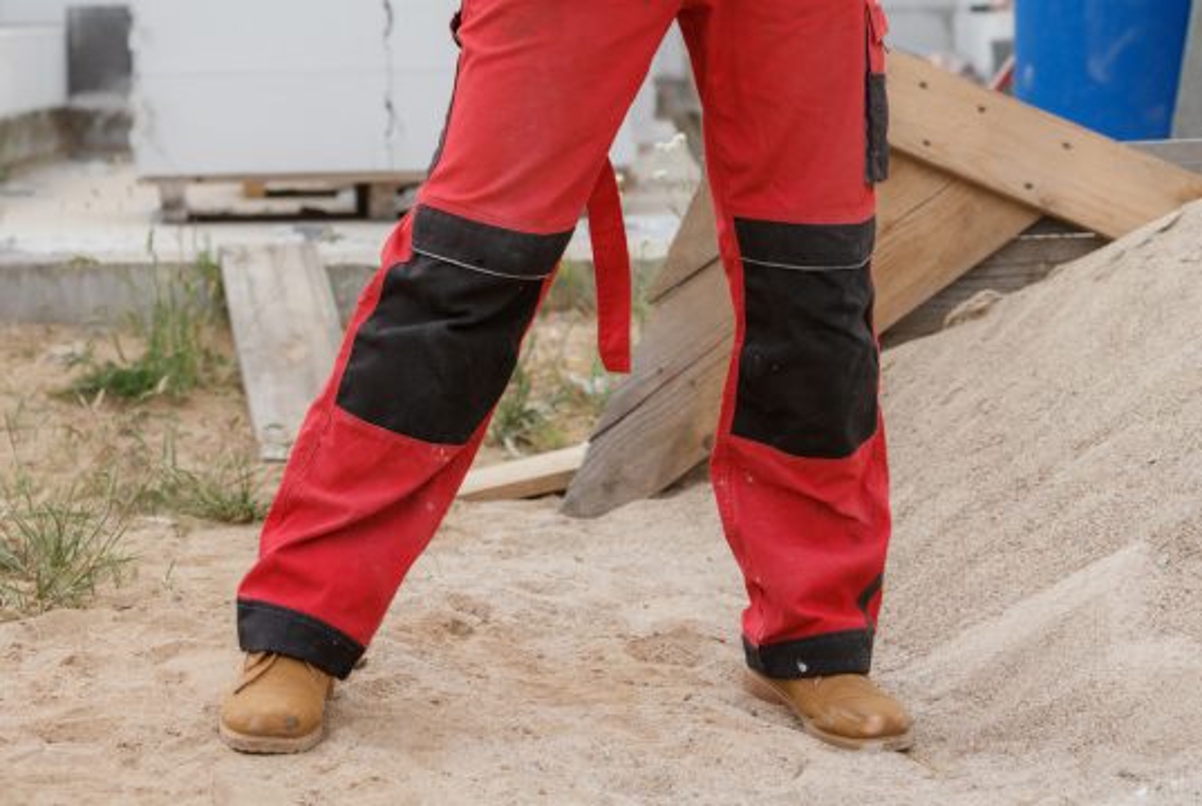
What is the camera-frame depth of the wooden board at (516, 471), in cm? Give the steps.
Opposite edges: (457, 493), (581, 465)
Physical size parallel to the image plane ≈ 25.8 cm
Size in pixels = sqrt((581 - 457)^2 + (493 - 465)^2) = 127 px
Focal length ≈ 3210 px
Distance from the camera = focal length * physical size / size in pixels = 3210 * 25.8 / 127 = 652.1 cm
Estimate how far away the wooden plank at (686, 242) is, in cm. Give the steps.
Opposite edges: (705, 179), (650, 301)
Physical size parallel to the image plane ≈ 25.1 cm
Size in pixels = sqrt((705 - 650)^2 + (301 - 179)^2) = 134 px
Distance from the camera = focal length * physical size / size in pixels = 3210 * 25.1 / 134 = 601.3 cm
